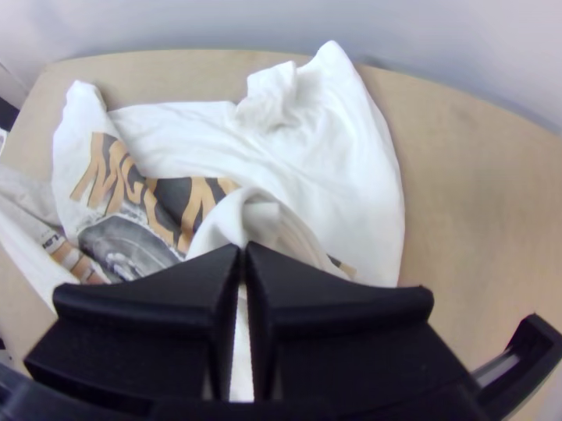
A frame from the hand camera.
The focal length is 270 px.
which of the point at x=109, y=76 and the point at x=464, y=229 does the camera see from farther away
point at x=109, y=76
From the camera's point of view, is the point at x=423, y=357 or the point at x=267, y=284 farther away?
point at x=267, y=284
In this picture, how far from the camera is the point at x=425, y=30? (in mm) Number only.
245
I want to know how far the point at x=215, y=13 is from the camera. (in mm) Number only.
294
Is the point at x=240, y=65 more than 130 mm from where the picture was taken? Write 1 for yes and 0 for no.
1
